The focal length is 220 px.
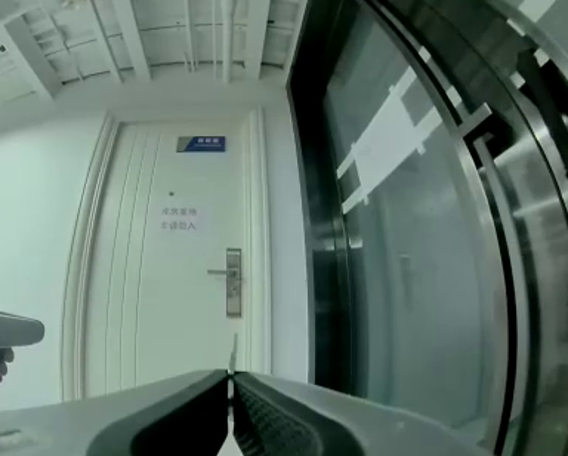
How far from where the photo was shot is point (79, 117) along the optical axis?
110.1 centimetres

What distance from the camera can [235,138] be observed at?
131.5 centimetres

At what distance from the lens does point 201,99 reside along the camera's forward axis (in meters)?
1.345

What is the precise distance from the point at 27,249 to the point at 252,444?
1.555 meters

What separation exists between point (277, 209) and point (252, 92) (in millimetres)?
923

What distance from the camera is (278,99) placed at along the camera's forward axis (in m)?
1.490

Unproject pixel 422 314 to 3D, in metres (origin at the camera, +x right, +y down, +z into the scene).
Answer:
(0.385, 0.222, 0.559)

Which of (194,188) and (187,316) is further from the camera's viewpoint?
(194,188)

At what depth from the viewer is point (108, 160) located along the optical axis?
3.486 feet

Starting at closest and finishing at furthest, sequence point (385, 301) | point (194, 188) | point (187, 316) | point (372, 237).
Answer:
point (385, 301) → point (372, 237) → point (187, 316) → point (194, 188)

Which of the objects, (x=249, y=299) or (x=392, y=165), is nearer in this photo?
(x=392, y=165)

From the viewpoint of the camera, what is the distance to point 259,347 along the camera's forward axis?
90.7 cm

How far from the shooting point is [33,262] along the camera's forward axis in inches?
28.73

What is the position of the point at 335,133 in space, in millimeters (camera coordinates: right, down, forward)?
(272, -483, 1150)

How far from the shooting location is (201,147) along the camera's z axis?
124.5 centimetres

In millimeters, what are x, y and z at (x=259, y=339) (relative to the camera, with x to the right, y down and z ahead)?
(-95, 497, 919)

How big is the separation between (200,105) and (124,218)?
879 mm

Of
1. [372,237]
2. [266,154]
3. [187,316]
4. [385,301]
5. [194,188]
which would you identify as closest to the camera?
[385,301]

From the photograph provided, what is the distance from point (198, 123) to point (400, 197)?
121.6 cm

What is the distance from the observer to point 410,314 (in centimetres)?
60.2

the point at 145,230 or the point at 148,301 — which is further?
the point at 145,230

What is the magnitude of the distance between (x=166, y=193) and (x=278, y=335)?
3.073ft

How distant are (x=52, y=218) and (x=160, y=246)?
70.4 cm
